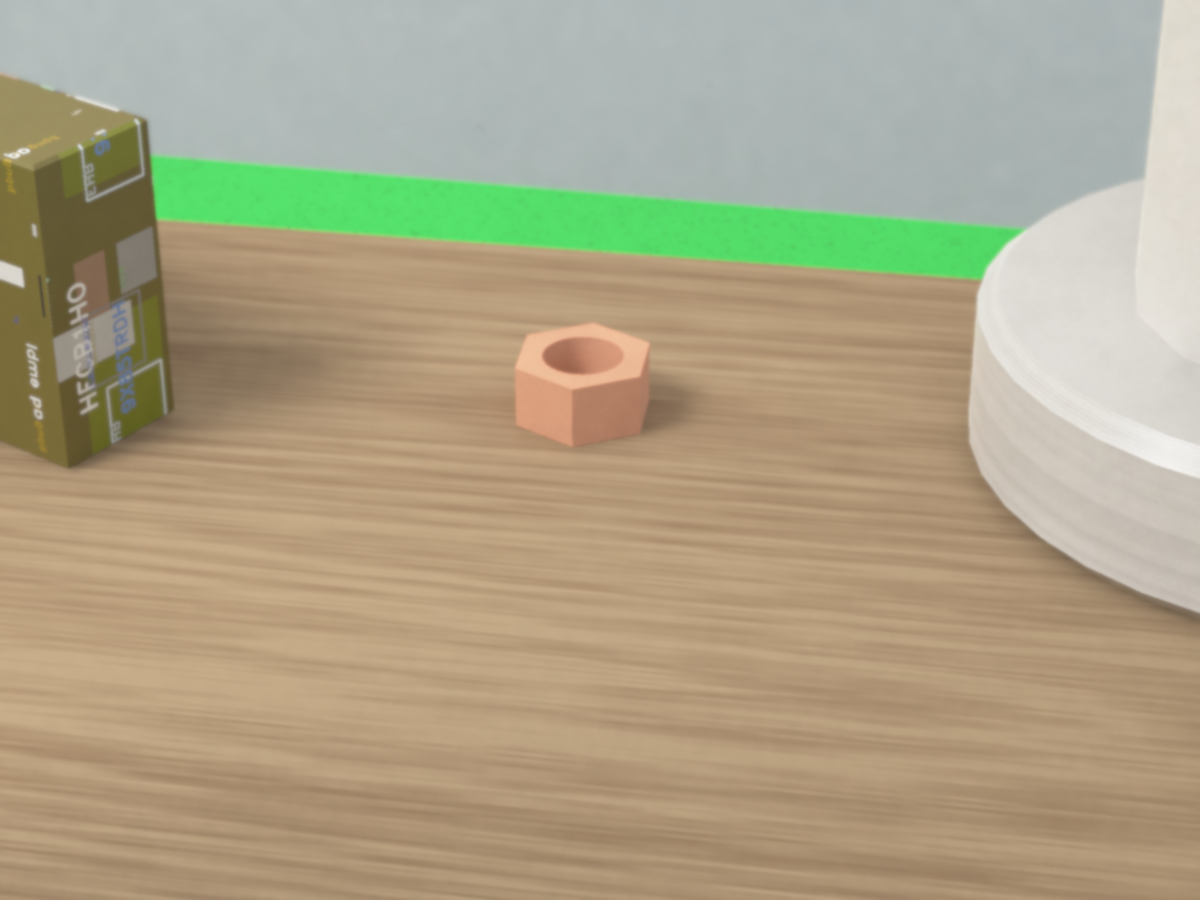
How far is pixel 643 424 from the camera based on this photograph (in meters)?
0.554

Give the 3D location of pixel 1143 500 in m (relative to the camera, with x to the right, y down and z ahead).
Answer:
(0.098, 0.009, 0.482)

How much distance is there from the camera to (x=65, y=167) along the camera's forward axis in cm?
51.1

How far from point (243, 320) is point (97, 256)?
2.87 inches

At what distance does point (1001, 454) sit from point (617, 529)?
7.5 cm

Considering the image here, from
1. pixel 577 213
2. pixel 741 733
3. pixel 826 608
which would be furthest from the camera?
pixel 577 213

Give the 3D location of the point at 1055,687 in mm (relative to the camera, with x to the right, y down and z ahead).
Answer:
(80, 42, 471)

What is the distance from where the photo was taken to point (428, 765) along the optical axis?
0.451 metres

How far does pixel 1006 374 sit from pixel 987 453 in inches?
0.84

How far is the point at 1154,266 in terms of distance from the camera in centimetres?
51.0

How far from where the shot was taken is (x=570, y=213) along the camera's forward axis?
2.117 ft

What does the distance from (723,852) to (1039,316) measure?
0.466 ft

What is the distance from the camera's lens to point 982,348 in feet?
1.715

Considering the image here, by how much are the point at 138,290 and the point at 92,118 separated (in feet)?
0.119

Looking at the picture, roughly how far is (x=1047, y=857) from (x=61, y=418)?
0.217 m

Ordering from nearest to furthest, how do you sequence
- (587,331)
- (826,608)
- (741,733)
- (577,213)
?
(741,733) → (826,608) → (587,331) → (577,213)

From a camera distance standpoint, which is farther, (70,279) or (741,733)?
(70,279)

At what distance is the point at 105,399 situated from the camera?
540 mm

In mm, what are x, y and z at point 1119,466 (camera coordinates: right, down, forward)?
(94, 3, 484)

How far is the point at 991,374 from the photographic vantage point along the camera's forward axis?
0.516 meters

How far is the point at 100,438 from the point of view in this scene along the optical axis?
0.542m
